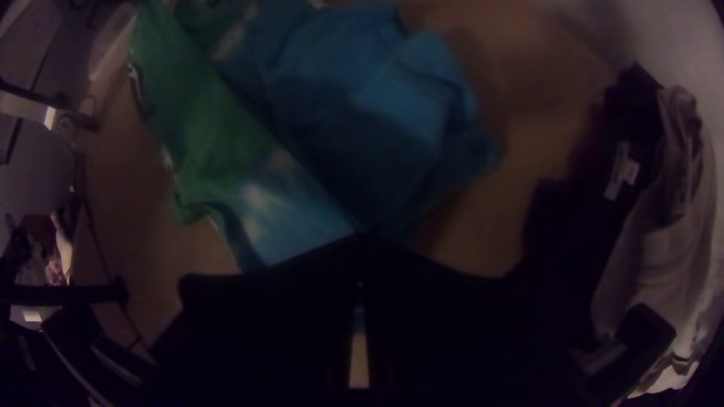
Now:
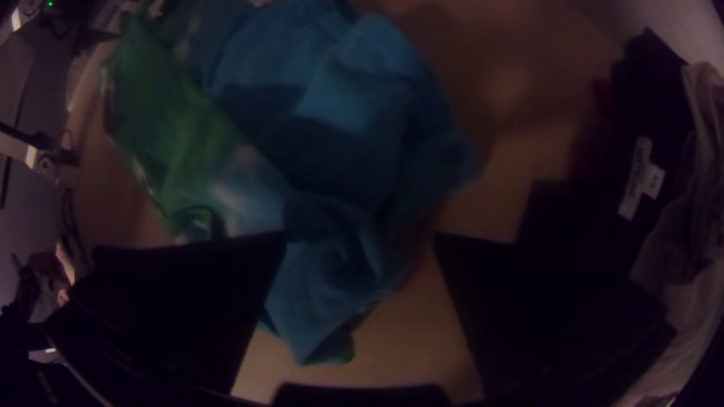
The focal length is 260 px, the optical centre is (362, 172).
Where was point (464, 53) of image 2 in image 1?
[488, 71]
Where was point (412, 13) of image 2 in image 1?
[448, 33]
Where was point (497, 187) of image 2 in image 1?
[509, 178]
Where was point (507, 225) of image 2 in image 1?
[516, 210]
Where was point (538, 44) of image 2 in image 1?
[548, 69]
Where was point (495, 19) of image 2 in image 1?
[514, 47]
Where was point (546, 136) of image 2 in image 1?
[549, 143]
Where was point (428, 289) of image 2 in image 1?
[450, 259]
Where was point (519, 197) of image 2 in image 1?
[526, 189]
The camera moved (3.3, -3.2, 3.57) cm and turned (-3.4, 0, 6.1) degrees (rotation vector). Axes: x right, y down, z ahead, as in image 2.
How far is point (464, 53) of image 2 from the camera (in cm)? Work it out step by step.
Same point in image 1: (488, 71)
Lens distortion: too large to triangulate
Estimated depth ≈ 19.1 cm
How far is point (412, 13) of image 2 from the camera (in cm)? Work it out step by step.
Same point in image 1: (448, 33)
Lens distortion: too large to triangulate
Estimated depth ≈ 20.4 cm
